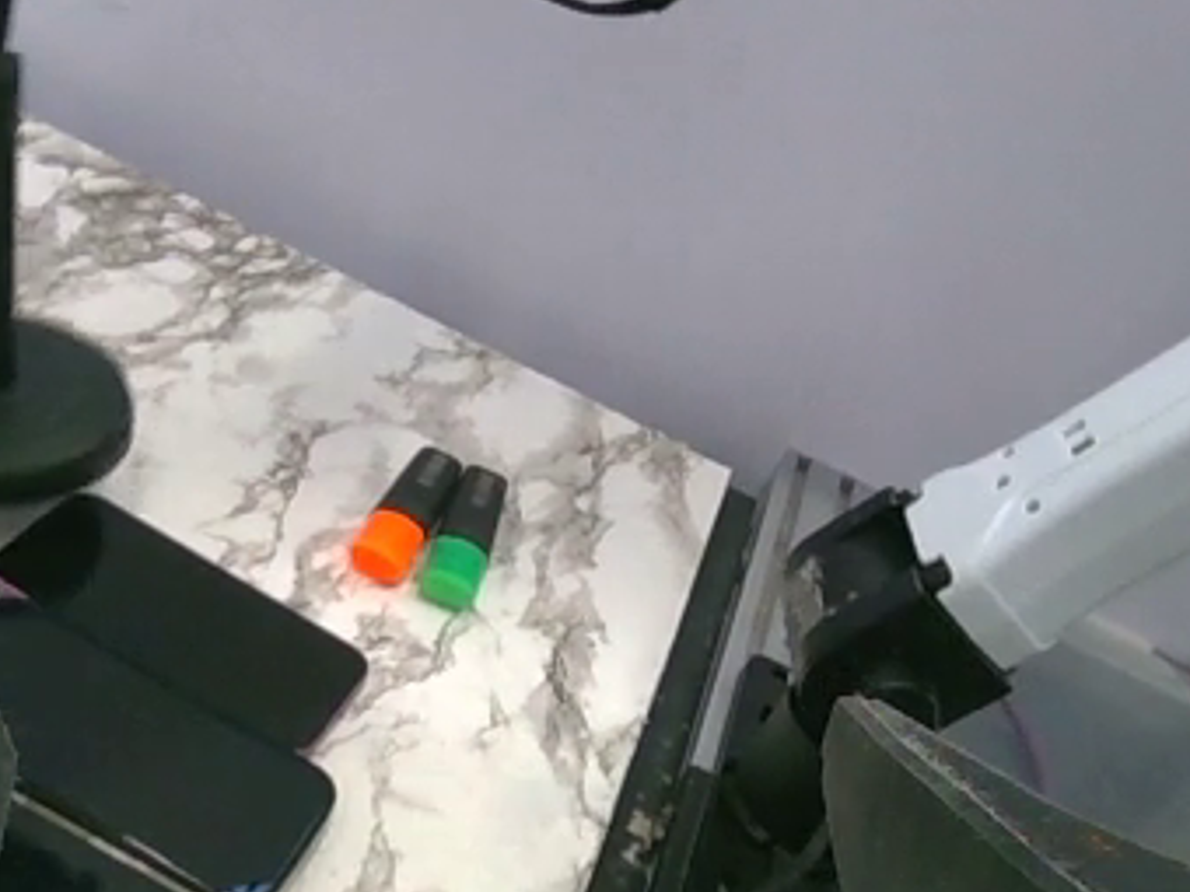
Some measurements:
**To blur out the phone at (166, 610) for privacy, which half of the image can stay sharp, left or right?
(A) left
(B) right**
(B)

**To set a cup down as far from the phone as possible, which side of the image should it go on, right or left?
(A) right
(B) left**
(A)

